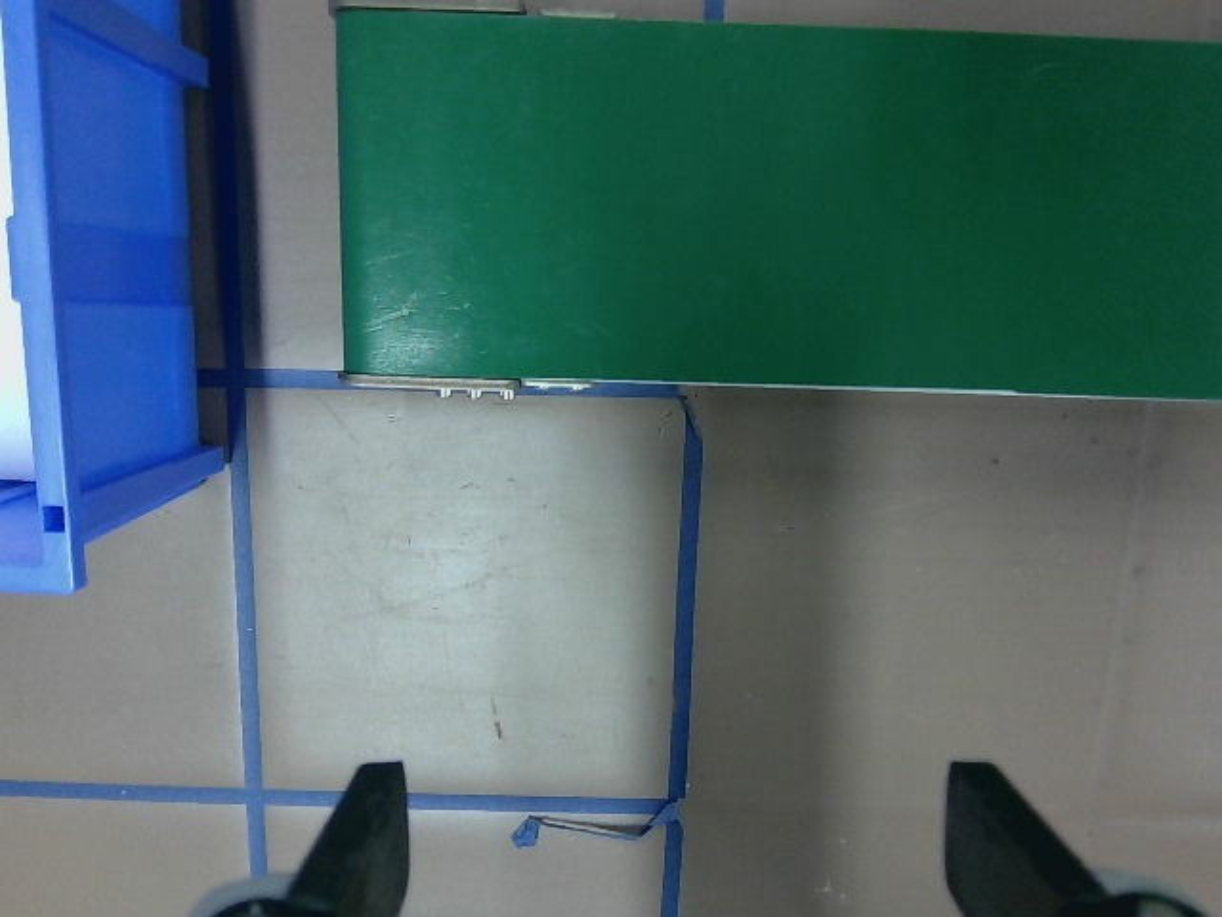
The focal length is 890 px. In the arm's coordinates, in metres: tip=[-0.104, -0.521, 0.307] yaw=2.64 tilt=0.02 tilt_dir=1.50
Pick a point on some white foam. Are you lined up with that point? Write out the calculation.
White foam: at (10, 463)
Going straight down, the gripper lands at: (638, 491)
Error right in the picture: about -0.312 m
Error up in the picture: about 0.026 m
Picture right, in the arm's axes = (cos(yaw), sin(yaw)) = (cos(2.64), sin(2.64)) = (-0.877, 0.481)
Picture up, in the arm's axes = (-sin(yaw), cos(yaw)) = (-0.481, -0.877)
Move = error right * picture right + error up * picture up = -0.312 * (-0.877, 0.481) + 0.026 * (-0.481, -0.877) = (0.261, -0.173) m
New position = tip + move = (-0.104, -0.521) + (0.261, -0.173) = (0.157, -0.694) m
Distance to move = sqrt(0.261^2 + (-0.173)^2) = 0.313 m
Lined up (within 0.02 m)? 0.313 >= 0.02, so no
